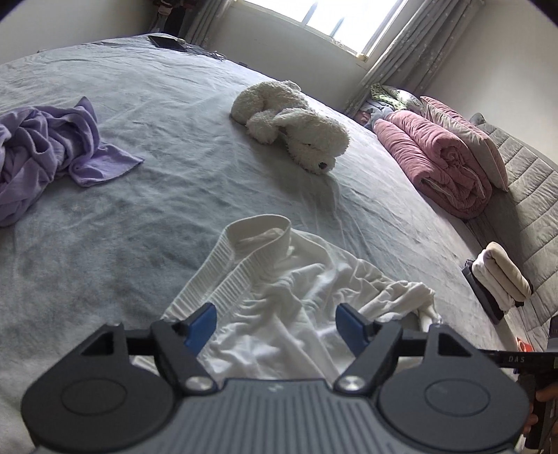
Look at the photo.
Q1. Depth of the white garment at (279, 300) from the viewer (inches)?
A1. I'd estimate 9.3 inches.

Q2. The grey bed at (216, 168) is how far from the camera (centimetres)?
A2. The depth is 34.7 centimetres.

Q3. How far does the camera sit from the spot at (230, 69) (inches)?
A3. The depth is 39.8 inches.

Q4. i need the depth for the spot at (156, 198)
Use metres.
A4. 0.253 metres or so.

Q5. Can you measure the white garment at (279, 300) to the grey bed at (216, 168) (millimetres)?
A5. Somewhere around 212 millimetres.

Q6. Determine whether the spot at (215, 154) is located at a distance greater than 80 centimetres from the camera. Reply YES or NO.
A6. NO.

